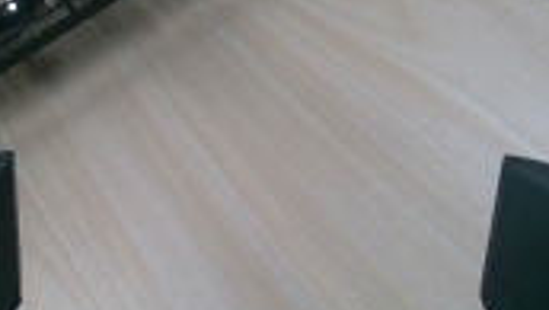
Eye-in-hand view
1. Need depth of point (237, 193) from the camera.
Point (237, 193) sits about 9.8 inches away.
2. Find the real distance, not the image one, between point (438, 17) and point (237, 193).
~4.1 inches
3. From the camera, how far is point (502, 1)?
Approximately 10.6 inches.
